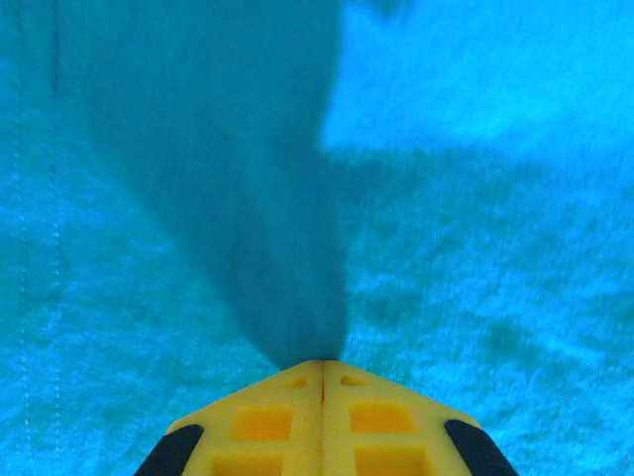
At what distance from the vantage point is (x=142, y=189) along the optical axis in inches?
3.25

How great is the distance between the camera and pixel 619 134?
80 millimetres

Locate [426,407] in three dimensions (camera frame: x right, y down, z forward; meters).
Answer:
(0.019, 0.030, 0.068)

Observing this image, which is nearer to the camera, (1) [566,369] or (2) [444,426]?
(2) [444,426]

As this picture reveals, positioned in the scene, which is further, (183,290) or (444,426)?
(183,290)

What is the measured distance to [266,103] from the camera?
7.9 cm

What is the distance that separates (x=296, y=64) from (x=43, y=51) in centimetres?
5.0

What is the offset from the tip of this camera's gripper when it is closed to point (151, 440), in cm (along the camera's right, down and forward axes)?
(-4.3, 1.6, 0.2)

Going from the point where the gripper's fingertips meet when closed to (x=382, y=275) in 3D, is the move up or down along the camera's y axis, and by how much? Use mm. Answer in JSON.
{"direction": "up", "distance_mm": 27}

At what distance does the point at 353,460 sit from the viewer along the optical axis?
0.054m

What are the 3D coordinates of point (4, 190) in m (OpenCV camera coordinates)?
(-0.067, -0.010, 0.083)

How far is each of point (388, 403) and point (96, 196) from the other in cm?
7.3

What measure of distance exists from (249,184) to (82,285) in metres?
0.045

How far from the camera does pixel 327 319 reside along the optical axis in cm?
8.9

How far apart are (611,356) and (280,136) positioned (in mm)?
92

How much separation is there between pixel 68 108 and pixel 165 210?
0.092ft

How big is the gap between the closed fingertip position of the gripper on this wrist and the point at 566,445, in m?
0.064

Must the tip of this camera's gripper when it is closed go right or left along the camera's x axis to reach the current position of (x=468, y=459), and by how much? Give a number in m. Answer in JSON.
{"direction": "right", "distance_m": 0.019}

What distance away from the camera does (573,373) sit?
9.2cm

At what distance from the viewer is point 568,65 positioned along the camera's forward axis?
77mm

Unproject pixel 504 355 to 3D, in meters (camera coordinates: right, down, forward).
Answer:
(0.044, 0.028, 0.091)

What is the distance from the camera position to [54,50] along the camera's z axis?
7.7 cm

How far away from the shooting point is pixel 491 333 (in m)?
0.090

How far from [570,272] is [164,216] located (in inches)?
3.55
